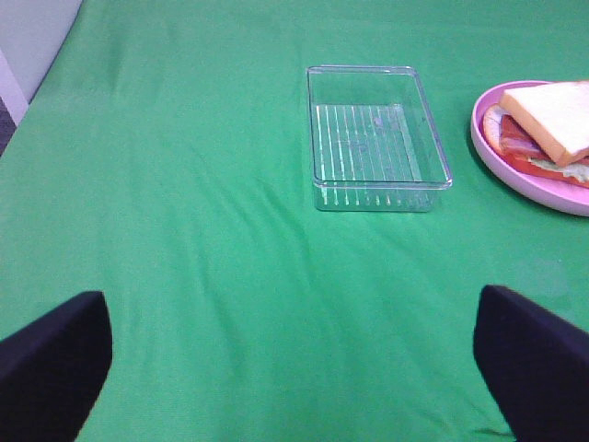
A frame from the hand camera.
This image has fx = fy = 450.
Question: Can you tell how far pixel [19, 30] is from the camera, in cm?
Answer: 53.5 cm.

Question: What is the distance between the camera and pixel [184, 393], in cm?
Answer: 34.8 cm.

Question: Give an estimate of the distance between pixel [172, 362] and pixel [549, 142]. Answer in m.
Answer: 0.434 m.

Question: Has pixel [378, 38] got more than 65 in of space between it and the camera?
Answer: No.

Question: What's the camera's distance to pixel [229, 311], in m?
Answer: 0.391 m.

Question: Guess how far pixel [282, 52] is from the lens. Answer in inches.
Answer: 25.6 in.

